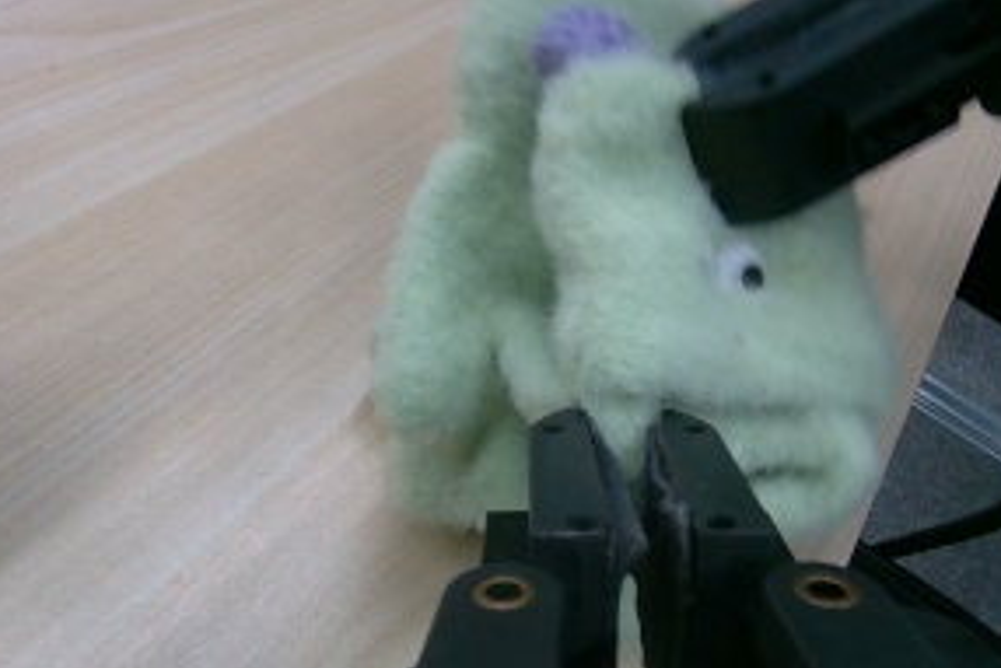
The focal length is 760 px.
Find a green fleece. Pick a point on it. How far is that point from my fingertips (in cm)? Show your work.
Where the fingertips would meet: pixel (621, 466), depth ≈ 11.4 cm
Green fleece: pixel (638, 260), depth ≈ 11.4 cm
Forward = object depth − fingertip depth = 11.4 − 11.4 = 0.0 cm
Right of the fingertips ≈ 0.3 cm
Down from the fingertips ≈ -3.1 cm
Distance = √(forward² + right² + down²) = √(0.0² + 0.3² + (-3.1)²) = 3.1 cm
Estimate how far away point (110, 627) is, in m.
0.13
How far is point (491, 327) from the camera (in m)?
0.14
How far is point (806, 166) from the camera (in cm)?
11.0
